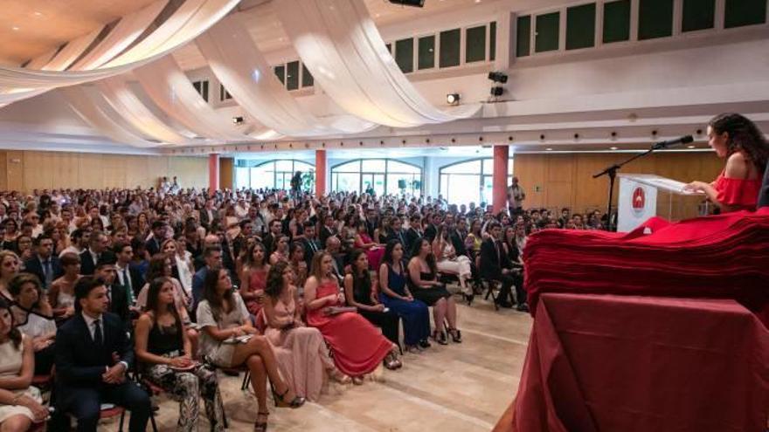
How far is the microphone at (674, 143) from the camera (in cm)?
255.7
